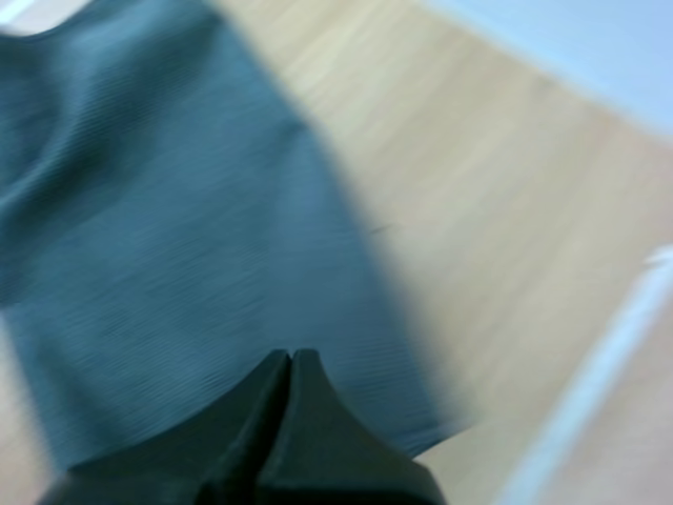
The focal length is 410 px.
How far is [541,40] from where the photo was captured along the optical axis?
0.251m

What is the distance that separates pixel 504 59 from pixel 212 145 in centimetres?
18.4

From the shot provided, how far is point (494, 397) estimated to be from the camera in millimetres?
194

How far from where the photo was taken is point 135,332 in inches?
7.97

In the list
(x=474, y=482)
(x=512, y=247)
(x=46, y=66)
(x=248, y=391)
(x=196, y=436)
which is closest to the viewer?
(x=196, y=436)

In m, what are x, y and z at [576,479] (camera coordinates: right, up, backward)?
(0.107, -0.102, -0.184)

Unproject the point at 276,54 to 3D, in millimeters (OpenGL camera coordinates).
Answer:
(-41, 126, -252)

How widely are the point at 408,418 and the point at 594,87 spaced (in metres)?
0.220

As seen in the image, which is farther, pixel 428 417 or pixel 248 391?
pixel 428 417

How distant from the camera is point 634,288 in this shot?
209 millimetres

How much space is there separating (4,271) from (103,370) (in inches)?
3.06

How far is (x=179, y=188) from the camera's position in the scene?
22.5cm

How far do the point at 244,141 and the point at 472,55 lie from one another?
0.492 feet

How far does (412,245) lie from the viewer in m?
0.216

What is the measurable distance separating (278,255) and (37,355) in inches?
5.03

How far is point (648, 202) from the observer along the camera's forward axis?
0.730ft

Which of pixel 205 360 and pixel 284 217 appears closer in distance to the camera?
pixel 205 360

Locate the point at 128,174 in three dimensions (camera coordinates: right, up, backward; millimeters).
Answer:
(-120, 46, -228)

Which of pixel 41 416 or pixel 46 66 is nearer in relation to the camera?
pixel 41 416

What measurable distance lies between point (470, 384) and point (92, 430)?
18.0 centimetres

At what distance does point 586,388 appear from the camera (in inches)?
7.69

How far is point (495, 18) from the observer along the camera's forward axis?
0.841 ft

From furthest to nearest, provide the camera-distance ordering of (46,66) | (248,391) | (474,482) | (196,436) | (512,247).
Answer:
(46,66) > (512,247) > (474,482) > (248,391) > (196,436)
